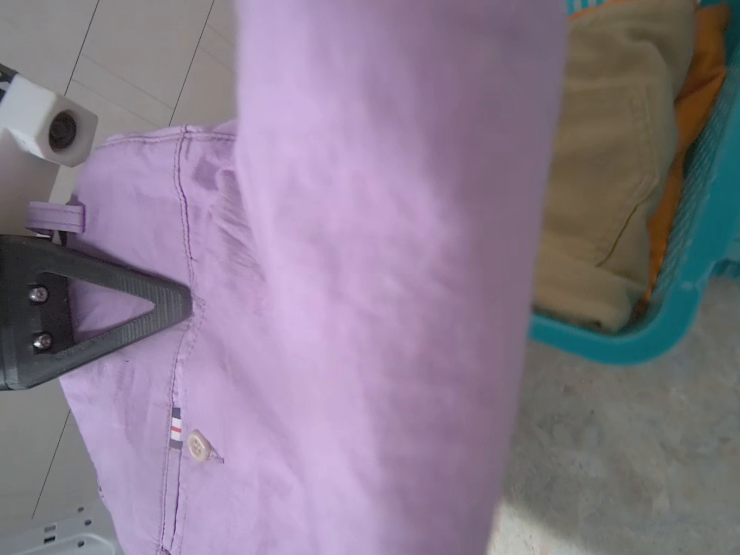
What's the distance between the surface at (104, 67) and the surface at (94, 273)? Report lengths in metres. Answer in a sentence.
The Euclidean distance from the surface at (104, 67) to the surface at (94, 273) measures 0.591 metres.
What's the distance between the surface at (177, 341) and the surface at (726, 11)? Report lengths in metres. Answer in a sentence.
The Euclidean distance from the surface at (177, 341) to the surface at (726, 11) measures 0.391 metres.
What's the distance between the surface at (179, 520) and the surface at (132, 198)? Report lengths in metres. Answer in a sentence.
The Euclidean distance from the surface at (179, 520) to the surface at (132, 198) measures 0.157 metres.
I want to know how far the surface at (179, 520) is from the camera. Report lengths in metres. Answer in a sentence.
The photo places the surface at (179, 520) at a depth of 0.197 metres.
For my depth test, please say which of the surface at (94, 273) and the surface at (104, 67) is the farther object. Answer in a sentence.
In this photo, of the surface at (94, 273) and the surface at (104, 67), the more distant one is the surface at (104, 67).
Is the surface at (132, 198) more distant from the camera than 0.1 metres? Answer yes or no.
Yes.
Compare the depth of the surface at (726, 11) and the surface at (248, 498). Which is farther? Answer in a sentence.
Measured from the camera, the farther of the surface at (726, 11) and the surface at (248, 498) is the surface at (726, 11).
